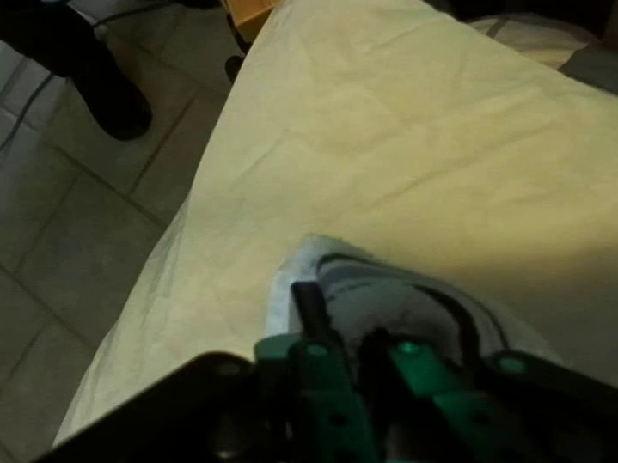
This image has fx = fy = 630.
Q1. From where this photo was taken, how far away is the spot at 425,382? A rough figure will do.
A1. approx. 12 cm

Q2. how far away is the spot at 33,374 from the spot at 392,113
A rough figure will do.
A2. approx. 124 cm

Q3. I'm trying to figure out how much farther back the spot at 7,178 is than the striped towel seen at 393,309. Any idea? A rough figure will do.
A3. approx. 126 cm

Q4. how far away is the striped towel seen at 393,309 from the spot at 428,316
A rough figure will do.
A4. approx. 1 cm

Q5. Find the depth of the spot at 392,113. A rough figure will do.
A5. approx. 29 cm

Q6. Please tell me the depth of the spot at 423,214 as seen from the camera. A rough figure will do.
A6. approx. 27 cm

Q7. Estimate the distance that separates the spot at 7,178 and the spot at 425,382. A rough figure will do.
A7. approx. 150 cm

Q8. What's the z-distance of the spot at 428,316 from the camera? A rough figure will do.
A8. approx. 16 cm

